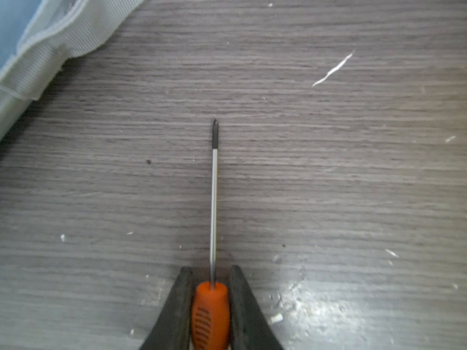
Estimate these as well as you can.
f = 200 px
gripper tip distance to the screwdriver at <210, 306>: 2.2 cm
